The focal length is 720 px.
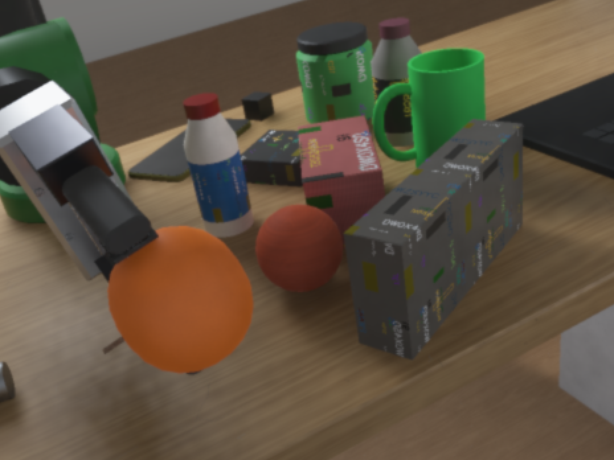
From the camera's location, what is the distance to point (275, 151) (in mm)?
735

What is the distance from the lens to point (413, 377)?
455mm

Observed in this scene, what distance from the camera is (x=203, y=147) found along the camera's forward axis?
1.997ft

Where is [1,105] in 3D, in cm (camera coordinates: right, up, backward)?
(-20.3, 8.3, -47.4)

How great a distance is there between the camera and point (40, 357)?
53.1 centimetres

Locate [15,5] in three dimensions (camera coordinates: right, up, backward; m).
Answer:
(-0.226, 0.174, -0.552)

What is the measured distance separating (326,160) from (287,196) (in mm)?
113

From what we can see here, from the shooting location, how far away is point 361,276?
0.457 meters

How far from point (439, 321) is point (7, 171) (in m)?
0.317

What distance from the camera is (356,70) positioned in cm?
79.9

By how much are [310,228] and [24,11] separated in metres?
0.284

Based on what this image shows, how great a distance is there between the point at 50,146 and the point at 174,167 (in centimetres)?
45.6

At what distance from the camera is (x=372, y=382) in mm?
456

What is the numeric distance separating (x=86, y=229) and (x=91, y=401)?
136 millimetres

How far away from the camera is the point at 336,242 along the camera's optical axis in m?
0.531

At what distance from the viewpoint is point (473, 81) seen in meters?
0.620

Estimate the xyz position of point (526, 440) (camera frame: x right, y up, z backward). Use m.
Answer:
(0.452, -0.436, -1.490)
